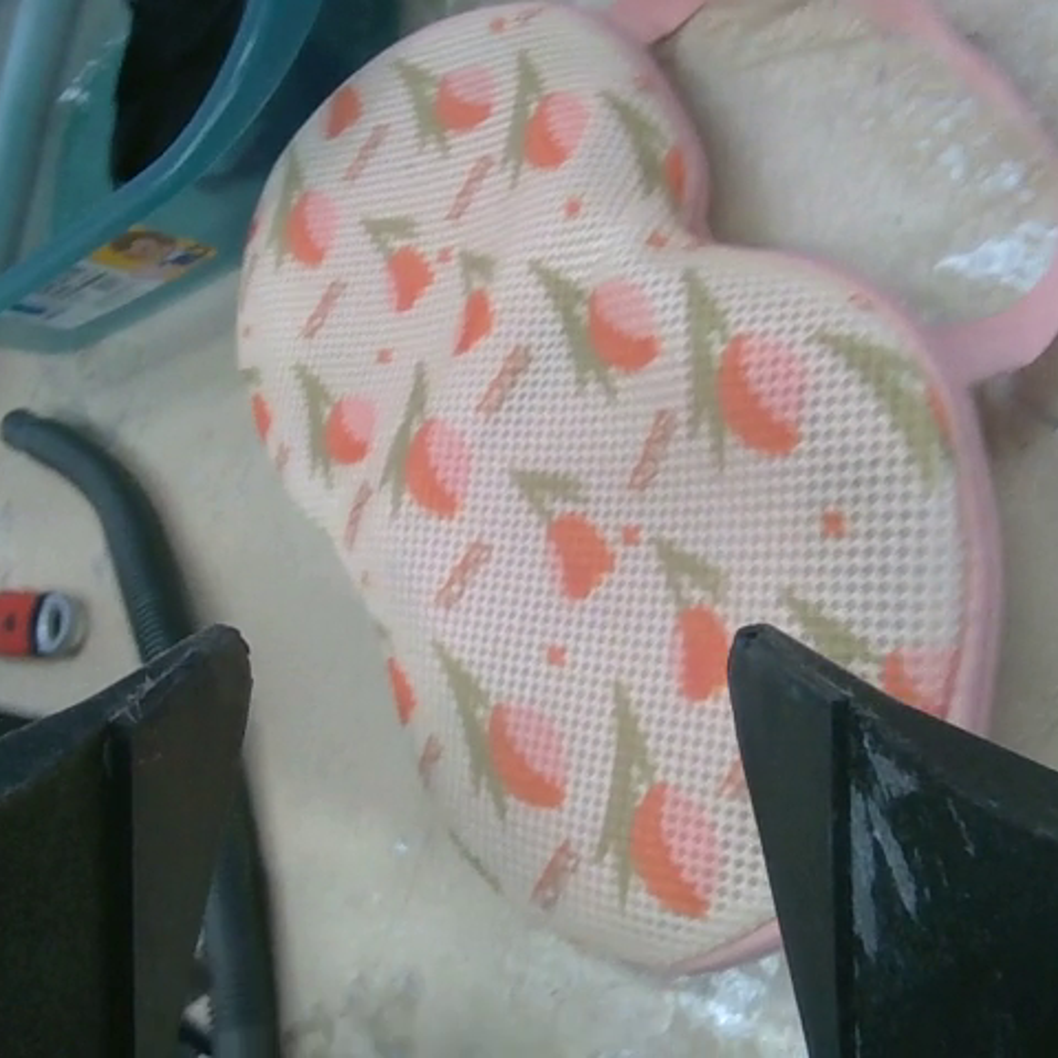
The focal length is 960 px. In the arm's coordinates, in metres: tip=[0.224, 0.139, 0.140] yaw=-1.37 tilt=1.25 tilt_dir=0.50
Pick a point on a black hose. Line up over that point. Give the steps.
Black hose: pixel (236, 926)
Where the gripper would land: (827, 694)
Offset right in the image ≈ -0.226 m
Offset up in the image ≈ -0.076 m
Image right, in the arm's axes = (cos(yaw), sin(yaw)) = (cos(-1.37), sin(-1.37)) = (0.199, -0.980)
Image up, in the arm's axes = (-sin(yaw), cos(yaw)) = (0.980, 0.199)
Move = offset right × image right + offset up × image up = -0.226 × (0.199, -0.980) + (-0.076) × (0.980, 0.199) = (-0.119, 0.206) m
Target = tip + move = (0.224, 0.139) + (-0.119, 0.206) = (0.105, 0.345) m
Distance to move = √((-0.119)² + 0.206²) = 0.238 m
Lined up before moving (within 0.02 m)? 0.238 ≥ 0.02, so no
